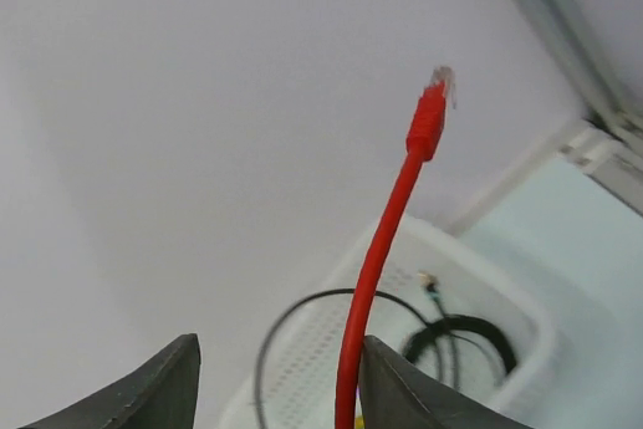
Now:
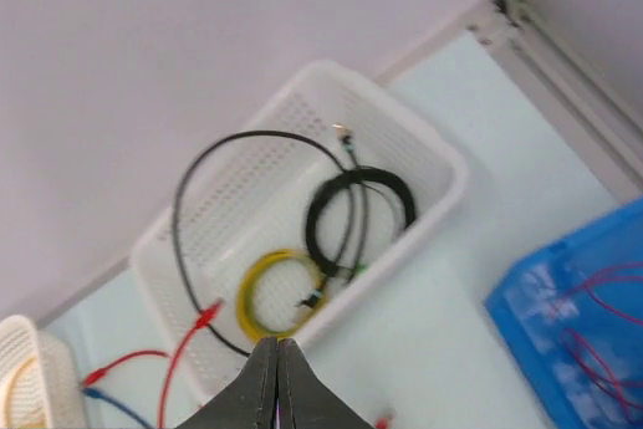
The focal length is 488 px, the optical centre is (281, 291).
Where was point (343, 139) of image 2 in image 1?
[428, 287]
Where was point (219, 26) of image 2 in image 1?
[285, 200]
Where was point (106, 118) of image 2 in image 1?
[194, 293]
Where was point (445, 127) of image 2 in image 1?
[544, 263]
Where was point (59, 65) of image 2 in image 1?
[147, 255]
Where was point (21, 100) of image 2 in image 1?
[121, 288]
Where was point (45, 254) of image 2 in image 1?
hidden
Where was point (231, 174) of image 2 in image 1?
[314, 335]
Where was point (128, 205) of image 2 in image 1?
[228, 367]
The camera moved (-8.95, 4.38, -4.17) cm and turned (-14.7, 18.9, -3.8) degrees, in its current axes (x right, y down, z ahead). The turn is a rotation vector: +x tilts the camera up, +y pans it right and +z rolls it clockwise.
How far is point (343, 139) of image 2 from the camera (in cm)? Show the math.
Match in image 1: (428, 287)
Lens distortion: small
With the camera's turn undone = (428, 287) rotated by (14.7, -18.9, 3.8) degrees = (268, 165)
Disparity in x = 268 - 343 = -75 px
Pixels from centre = 268 - 281 = -13 px
Depth = (focal length * move right - pixels from centre * move ahead) / disparity = (488 * (-8.95) - (-13) * (-4.17)) / (-75) = (-4367.6 - 54.21) / (-75) = -4421.81 / (-75) = 59.0 cm
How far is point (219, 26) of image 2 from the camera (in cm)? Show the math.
Match in image 1: (285, 200)
Lens distortion: small
With the camera's turn undone = (285, 200) rotated by (14.7, -18.9, 3.8) degrees = (122, 45)
Disparity in x = 122 - 219 = -97 px
Pixels from centre = 122 - 281 = -159 px
Depth = (focal length * move right - pixels from centre * move ahead) / disparity = (488 * (-8.95) - (-159) * (-4.17)) / (-97) = (-4367.6 - 663.03) / (-97) = -5030.63 / (-97) = 51.9 cm
